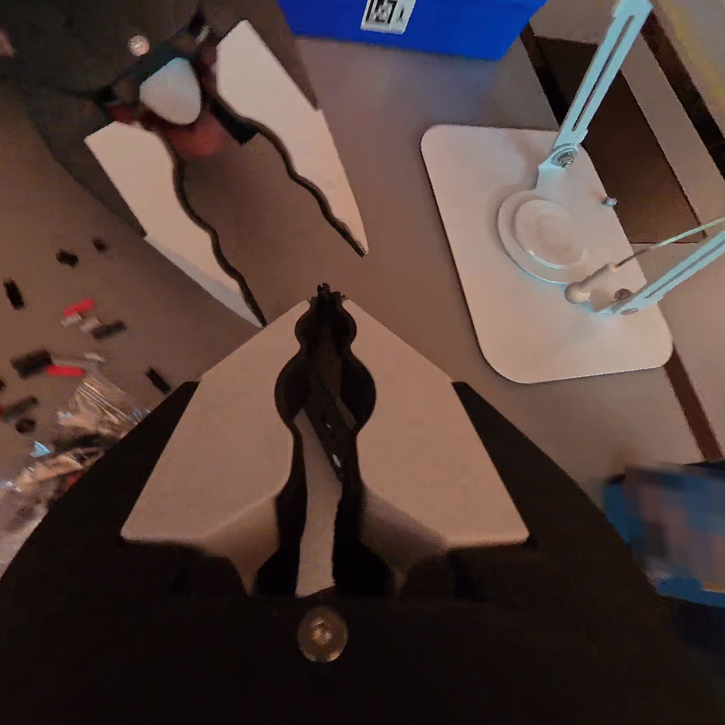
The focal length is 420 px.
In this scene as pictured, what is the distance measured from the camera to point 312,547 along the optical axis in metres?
0.23

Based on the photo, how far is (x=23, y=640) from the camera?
0.164 ft

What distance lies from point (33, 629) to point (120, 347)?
0.20 metres

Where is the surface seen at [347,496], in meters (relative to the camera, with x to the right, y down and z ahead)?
(-0.010, 0.072, 0.236)

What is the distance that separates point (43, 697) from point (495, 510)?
0.205ft

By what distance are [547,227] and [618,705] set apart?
1.129ft

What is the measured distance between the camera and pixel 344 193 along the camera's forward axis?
0.596ft

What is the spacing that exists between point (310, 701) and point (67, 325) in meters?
0.24

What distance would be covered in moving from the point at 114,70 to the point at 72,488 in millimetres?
153

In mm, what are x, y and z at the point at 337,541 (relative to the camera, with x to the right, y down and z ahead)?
(-15, 95, 231)

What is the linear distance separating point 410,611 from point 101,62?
191mm

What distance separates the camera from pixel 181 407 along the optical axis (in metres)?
0.09

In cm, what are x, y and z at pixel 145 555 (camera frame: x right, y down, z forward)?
(-3.2, 2.8, 6.0)

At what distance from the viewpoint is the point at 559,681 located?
0.05 metres

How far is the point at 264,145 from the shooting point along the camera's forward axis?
0.30 m

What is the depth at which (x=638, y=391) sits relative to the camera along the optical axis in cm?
32.7

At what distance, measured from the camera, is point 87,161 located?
15.1 cm

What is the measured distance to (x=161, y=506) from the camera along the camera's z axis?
6.6cm
